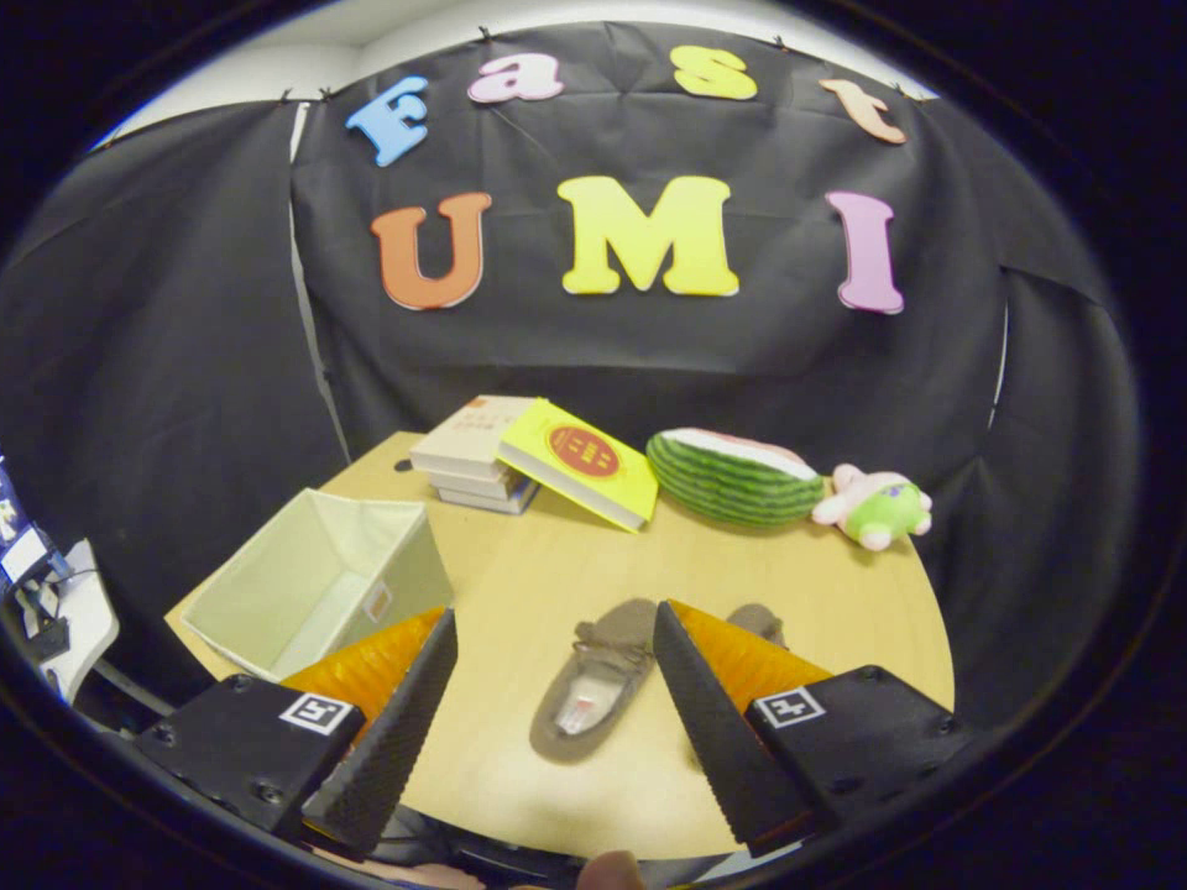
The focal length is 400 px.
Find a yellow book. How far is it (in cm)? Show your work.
Location: (581, 464)
Opposite edges: (511, 425), (655, 502)
Span in the image = sqrt((655 - 511)^2 + (502 - 425)^2) = 163 px
Physical span ≈ 27.1 cm
Distance from the camera = focal length * physical span / span in the image = 400 * 27.1 / 163 = 66.5 cm
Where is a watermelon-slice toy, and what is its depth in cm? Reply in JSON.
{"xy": [733, 476], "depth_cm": 53.5}
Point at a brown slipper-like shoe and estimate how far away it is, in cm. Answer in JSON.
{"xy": [594, 680], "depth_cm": 33.9}
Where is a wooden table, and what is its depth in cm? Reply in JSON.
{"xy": [550, 556], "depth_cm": 57.5}
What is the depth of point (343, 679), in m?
0.082
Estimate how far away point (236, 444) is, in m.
0.815
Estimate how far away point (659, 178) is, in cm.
57.2
